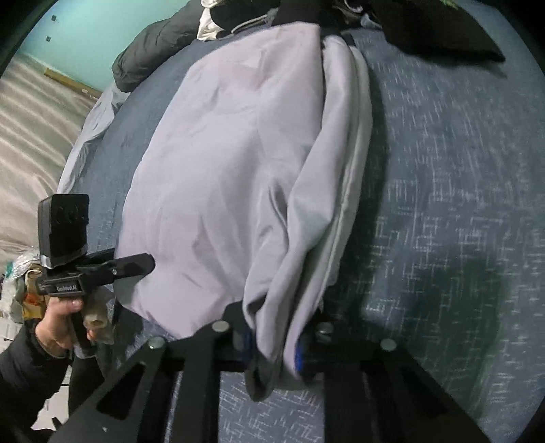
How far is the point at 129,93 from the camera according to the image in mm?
799

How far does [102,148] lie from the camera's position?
793 millimetres

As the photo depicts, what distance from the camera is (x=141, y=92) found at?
725 millimetres

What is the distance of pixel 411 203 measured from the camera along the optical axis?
147 mm

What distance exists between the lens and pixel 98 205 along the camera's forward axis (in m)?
0.54

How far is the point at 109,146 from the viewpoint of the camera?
27.90 inches

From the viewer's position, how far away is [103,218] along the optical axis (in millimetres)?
481

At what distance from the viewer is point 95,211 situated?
55.5cm

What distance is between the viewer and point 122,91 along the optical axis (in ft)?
2.39
